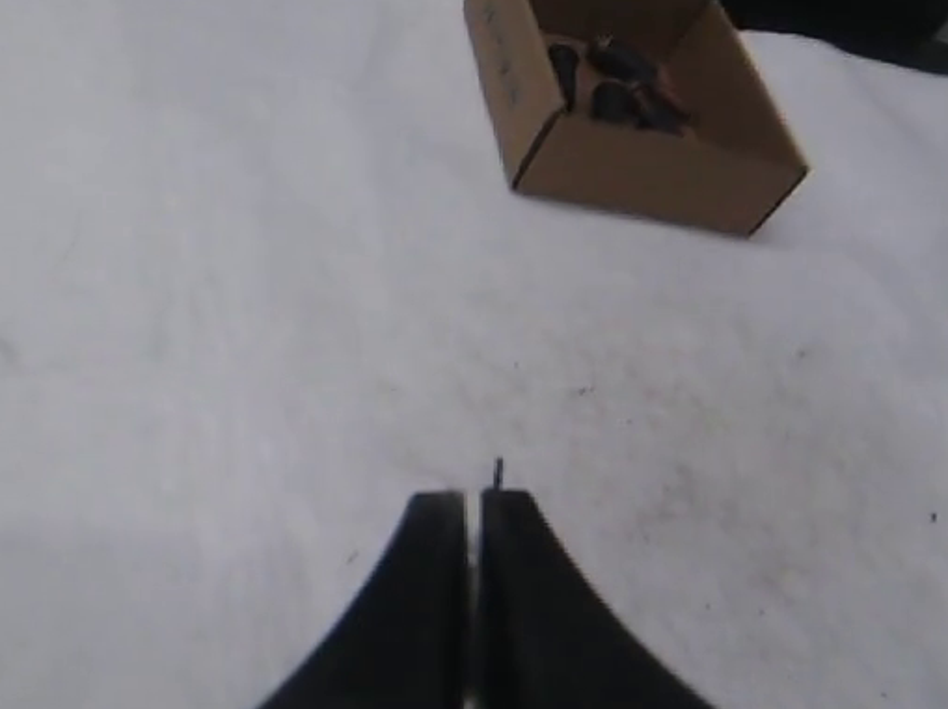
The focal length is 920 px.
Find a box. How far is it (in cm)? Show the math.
Pixel: (650, 187)
Edges: (472, 45), (805, 160)
Size in pixels = √((805 - 472)² + (160 - 45)²) = 352 px
Actual size ≈ 18.4 cm
Depth = focal length · actual size / size in pixels = 920 · 18.4 / 352 = 48.1 cm
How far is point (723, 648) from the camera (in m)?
0.317
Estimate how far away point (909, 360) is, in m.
0.479
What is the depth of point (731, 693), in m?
0.306
